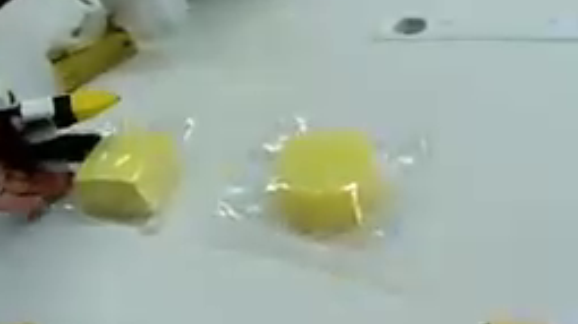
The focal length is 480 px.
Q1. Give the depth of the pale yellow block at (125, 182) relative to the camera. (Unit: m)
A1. roughly 0.406 meters

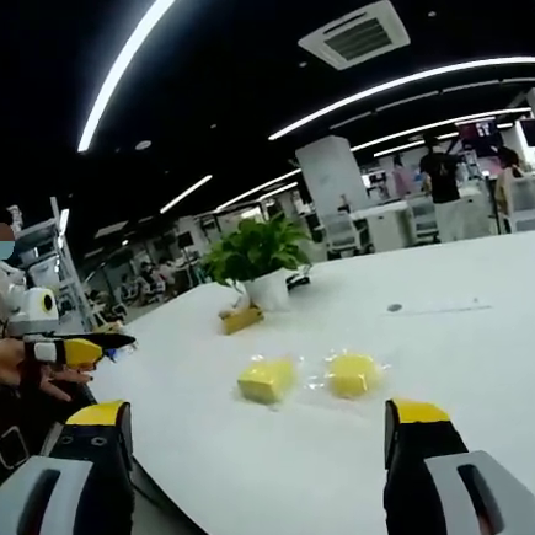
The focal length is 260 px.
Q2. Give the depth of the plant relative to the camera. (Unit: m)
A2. roughly 0.838 meters

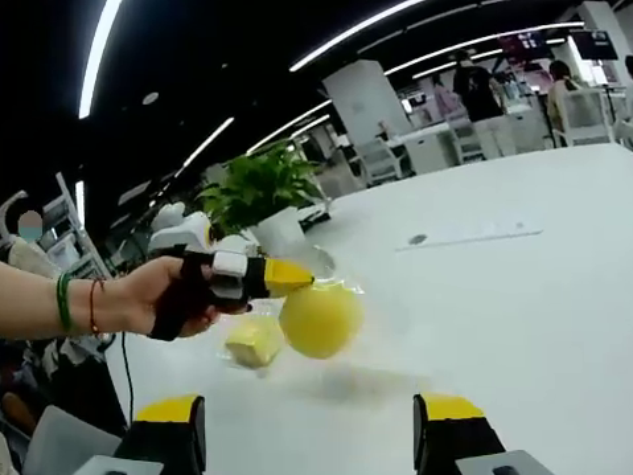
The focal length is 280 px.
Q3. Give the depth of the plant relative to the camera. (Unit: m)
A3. roughly 0.761 meters

